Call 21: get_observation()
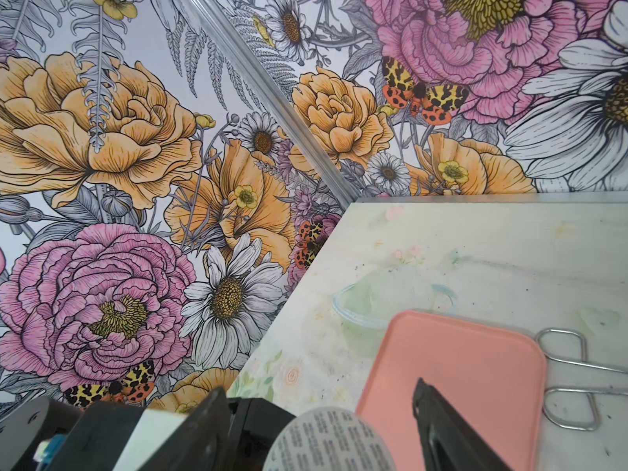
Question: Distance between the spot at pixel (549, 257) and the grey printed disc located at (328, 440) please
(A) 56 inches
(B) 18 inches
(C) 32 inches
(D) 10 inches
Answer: B

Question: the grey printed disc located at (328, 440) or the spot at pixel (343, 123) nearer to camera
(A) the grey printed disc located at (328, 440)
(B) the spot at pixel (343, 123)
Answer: A

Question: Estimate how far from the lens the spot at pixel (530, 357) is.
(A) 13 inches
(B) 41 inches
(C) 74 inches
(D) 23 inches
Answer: A

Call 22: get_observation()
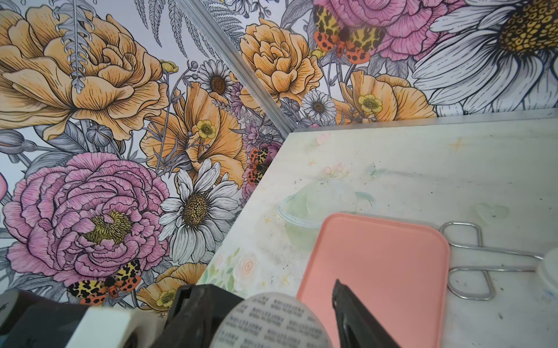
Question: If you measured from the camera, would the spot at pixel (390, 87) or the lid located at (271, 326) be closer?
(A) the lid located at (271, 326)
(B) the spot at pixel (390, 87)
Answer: A

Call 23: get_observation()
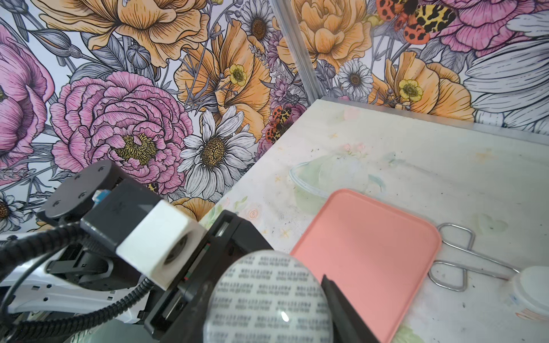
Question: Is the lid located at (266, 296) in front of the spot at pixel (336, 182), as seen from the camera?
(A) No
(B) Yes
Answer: B

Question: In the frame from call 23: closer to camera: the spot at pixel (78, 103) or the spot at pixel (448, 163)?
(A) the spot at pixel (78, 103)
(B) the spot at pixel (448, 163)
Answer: B

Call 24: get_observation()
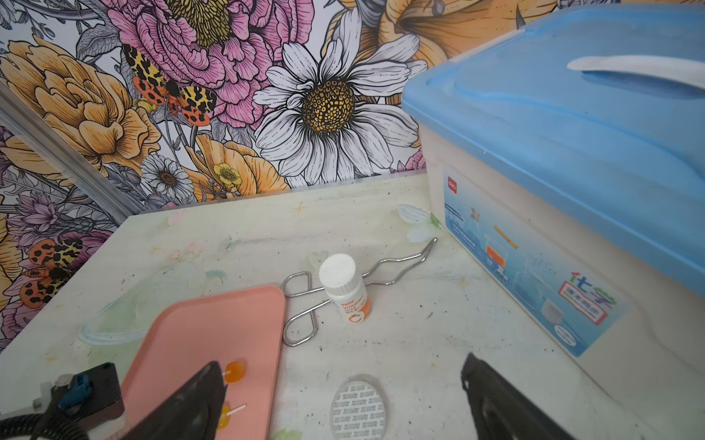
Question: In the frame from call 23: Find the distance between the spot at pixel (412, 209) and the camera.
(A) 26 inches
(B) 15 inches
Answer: B

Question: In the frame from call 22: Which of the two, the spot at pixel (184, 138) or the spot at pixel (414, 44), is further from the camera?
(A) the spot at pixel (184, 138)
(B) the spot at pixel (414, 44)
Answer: A

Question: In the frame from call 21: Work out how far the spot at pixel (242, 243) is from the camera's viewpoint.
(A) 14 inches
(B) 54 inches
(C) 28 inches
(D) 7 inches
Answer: C

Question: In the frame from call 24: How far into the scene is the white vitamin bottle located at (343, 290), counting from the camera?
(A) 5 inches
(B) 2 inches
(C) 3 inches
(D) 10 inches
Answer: D

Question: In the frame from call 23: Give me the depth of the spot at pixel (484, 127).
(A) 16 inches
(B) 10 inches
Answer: A

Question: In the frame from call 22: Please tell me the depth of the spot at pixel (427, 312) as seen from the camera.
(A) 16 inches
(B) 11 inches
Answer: B

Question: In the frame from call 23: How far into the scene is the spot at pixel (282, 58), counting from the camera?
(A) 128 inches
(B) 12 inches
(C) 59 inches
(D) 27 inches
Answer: D

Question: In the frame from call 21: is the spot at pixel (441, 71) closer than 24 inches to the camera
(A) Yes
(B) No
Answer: A

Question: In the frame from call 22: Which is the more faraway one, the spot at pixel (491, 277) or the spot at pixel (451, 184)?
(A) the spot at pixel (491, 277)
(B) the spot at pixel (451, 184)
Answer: B

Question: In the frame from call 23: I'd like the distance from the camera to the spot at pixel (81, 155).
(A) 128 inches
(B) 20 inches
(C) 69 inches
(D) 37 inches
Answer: B

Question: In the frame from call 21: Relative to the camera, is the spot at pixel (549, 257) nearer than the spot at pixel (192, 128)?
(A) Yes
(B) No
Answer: A

